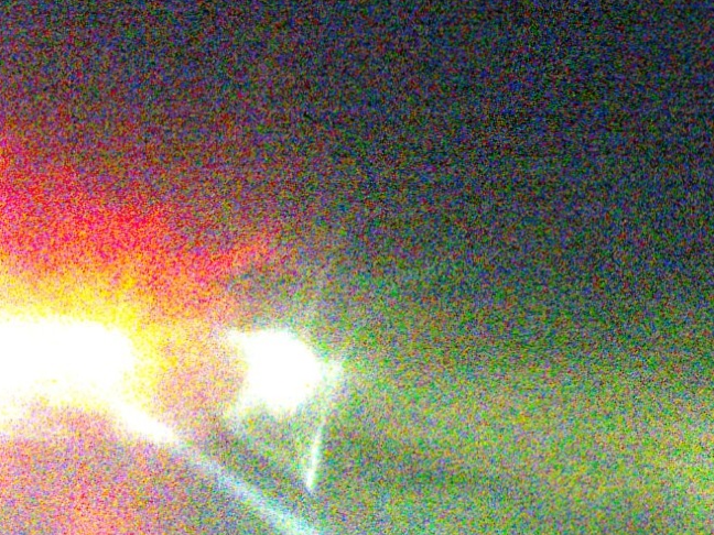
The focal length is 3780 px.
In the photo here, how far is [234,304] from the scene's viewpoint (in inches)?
1160

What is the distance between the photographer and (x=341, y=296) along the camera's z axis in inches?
1421

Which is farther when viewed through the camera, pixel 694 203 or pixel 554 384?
pixel 694 203

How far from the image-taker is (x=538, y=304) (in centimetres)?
4631

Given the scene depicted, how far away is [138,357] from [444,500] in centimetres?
708

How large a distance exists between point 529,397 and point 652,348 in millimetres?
1351

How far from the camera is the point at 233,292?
29.5m

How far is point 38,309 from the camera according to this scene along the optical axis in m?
29.3

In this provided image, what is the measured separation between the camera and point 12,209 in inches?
1157

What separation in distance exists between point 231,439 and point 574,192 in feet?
49.8

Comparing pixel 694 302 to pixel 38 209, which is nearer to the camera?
pixel 38 209

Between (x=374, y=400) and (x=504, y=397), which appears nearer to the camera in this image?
(x=504, y=397)

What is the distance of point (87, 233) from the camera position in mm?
29308

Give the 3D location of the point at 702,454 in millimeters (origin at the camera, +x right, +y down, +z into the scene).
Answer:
(2111, 1138, 23298)

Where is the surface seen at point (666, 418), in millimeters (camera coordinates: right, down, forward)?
(2153, 1048, 26496)

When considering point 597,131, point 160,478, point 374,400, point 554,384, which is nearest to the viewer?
point 160,478

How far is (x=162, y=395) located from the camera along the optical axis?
29.5 metres

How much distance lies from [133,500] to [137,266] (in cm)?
181

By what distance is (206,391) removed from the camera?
96.7ft

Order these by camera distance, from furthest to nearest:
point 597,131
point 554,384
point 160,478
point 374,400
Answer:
point 597,131, point 374,400, point 554,384, point 160,478

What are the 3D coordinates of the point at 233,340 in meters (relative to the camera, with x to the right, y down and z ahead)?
(-0.97, 0.57, 29.51)

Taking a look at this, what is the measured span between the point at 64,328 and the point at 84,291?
328mm

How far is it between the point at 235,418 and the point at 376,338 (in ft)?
22.9
